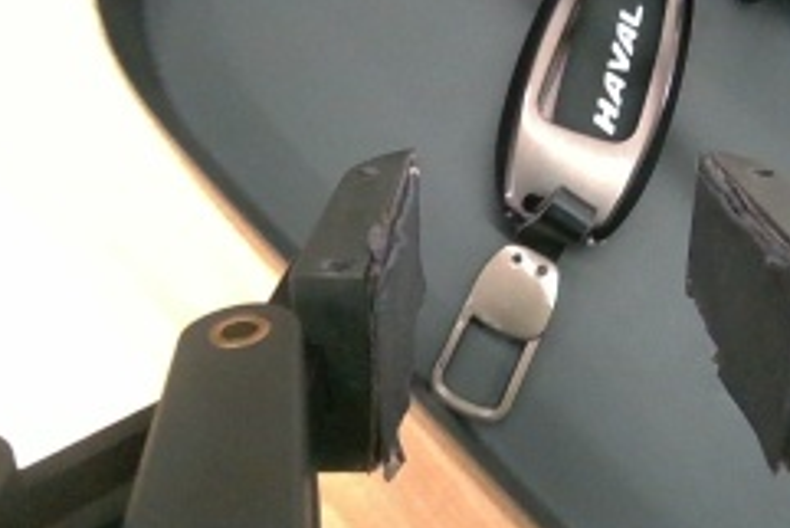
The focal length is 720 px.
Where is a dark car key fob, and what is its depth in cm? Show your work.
Pixel: (598, 77)
Endpoints: (495, 150), (635, 197)
Size in pixels = √((635 − 495)² + (197 − 150)²) = 148 px
Physical size ≈ 3.7 cm
Depth = focal length × physical size ÷ size in pixels = 720 × 3.7 ÷ 148 = 18.0 cm
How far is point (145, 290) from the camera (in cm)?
18.2
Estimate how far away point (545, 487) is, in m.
0.17
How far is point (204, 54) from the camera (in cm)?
20.0
